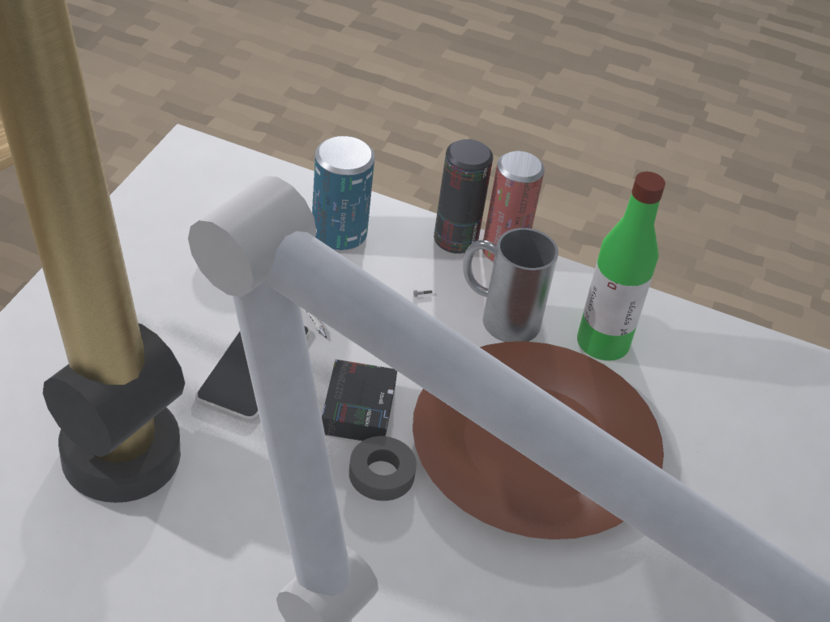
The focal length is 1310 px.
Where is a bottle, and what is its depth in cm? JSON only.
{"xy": [622, 274], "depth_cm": 134.3}
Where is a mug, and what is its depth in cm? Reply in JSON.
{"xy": [515, 283], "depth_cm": 137.6}
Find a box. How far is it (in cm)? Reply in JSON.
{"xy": [358, 400], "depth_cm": 132.5}
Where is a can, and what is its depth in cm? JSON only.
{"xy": [463, 195], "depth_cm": 146.4}
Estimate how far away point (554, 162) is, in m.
3.125
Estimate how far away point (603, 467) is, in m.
0.796
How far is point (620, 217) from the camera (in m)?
3.006
